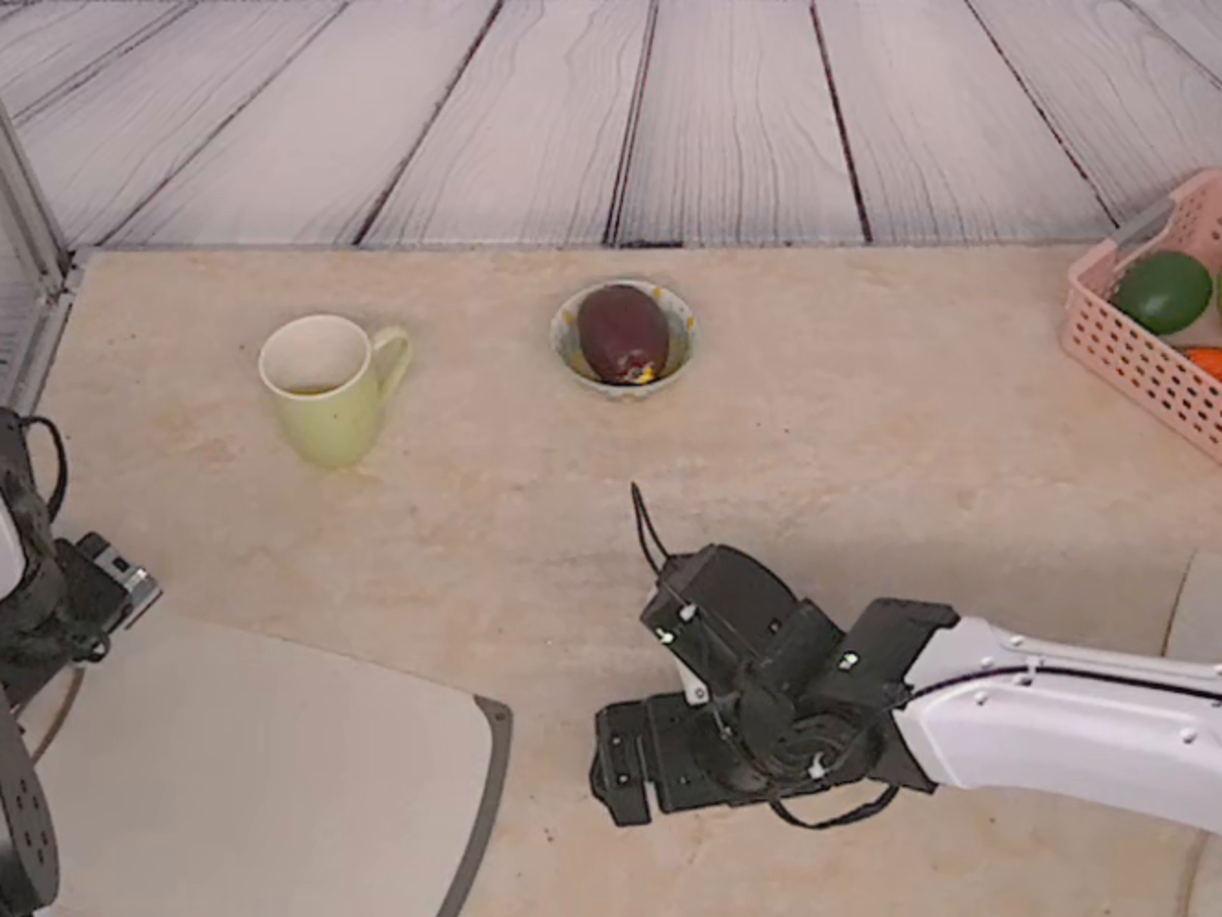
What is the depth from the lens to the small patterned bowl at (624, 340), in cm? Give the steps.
True size: about 11.6 cm
Edges: (552, 340), (695, 340)
Size in the image = 695 - 552 = 143 px
Focal length: about 1390 px
Depth = focal length * true size / size in the image = 1390 * 11.6 / 143 = 112.8 cm
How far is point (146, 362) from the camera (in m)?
1.173
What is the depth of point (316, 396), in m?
1.016
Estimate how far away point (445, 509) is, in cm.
106.5
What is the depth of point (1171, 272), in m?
1.158
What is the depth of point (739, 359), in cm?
116.3
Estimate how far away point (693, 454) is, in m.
1.098
